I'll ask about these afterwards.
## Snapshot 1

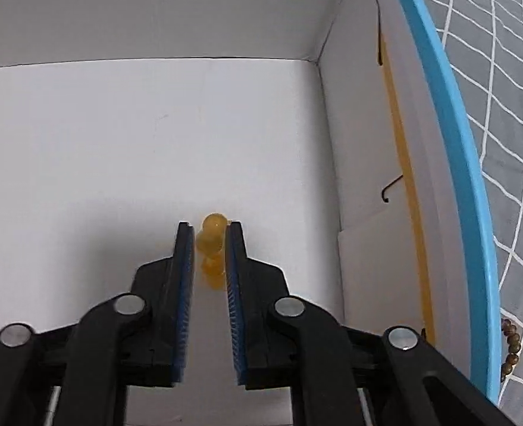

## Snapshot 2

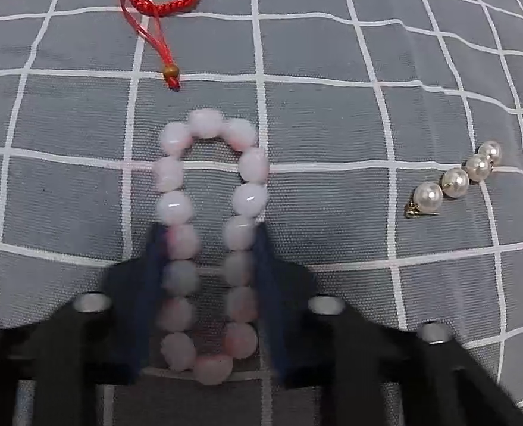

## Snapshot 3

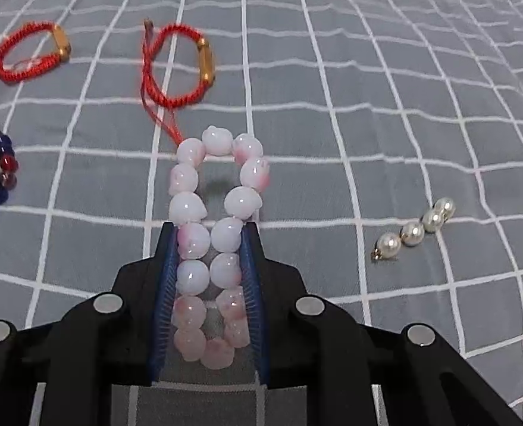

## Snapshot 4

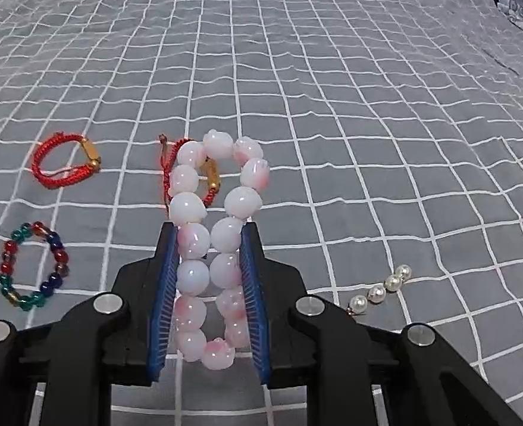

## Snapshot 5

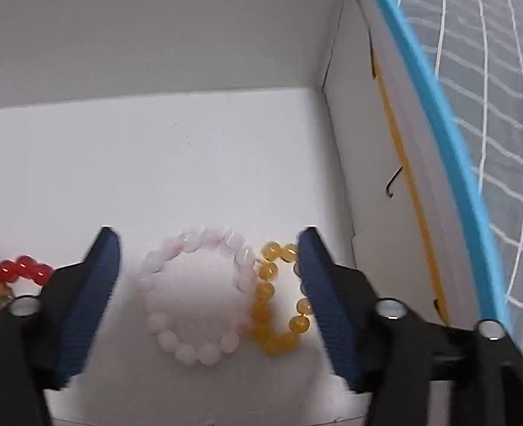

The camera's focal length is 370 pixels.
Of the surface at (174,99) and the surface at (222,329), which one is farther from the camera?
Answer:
the surface at (174,99)
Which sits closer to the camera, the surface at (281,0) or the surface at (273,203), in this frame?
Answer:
the surface at (281,0)
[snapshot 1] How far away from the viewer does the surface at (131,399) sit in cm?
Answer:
roughly 16.8 cm
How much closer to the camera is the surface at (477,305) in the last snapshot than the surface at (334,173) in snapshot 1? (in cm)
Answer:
11.2 cm
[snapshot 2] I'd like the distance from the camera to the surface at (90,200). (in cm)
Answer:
roughly 11.6 cm
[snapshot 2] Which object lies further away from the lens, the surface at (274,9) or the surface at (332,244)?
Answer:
the surface at (274,9)
